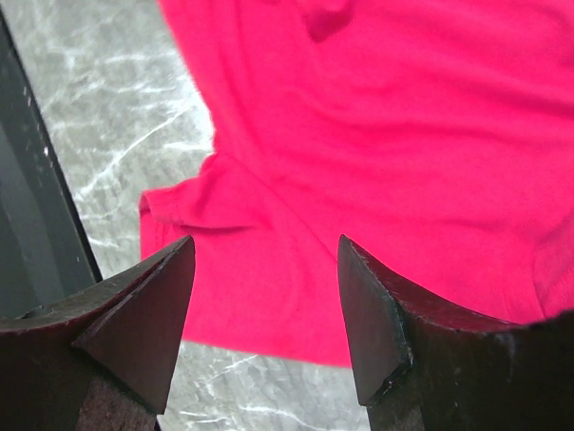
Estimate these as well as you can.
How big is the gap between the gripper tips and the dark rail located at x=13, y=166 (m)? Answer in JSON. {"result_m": 0.323}
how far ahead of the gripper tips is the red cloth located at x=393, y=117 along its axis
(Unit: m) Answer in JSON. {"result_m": 0.141}
